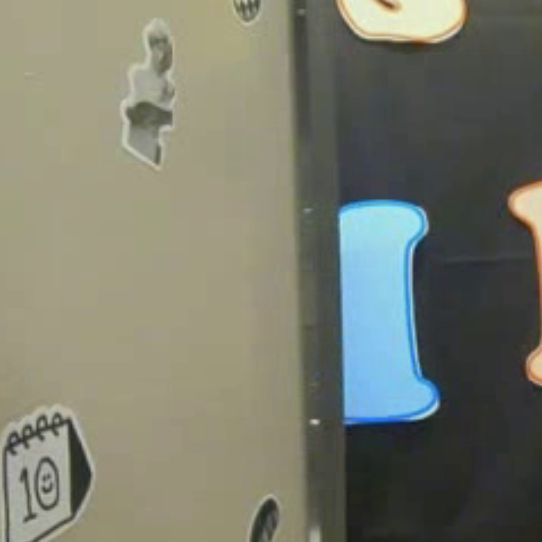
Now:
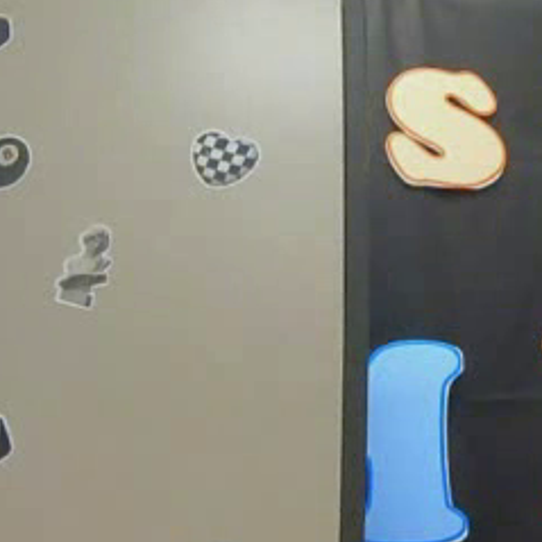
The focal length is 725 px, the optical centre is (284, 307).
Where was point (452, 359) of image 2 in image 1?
[416, 220]
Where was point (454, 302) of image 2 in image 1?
[415, 157]
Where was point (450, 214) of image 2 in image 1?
[407, 68]
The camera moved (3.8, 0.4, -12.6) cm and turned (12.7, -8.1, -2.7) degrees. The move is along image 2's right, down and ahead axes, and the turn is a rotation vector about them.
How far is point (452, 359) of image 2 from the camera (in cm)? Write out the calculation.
Same point in image 1: (416, 220)
Lens distortion: too large to triangulate
Depth ≈ 93.9 cm
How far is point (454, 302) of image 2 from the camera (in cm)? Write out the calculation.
Same point in image 1: (415, 157)
Lens distortion: too large to triangulate
Depth ≈ 95.8 cm
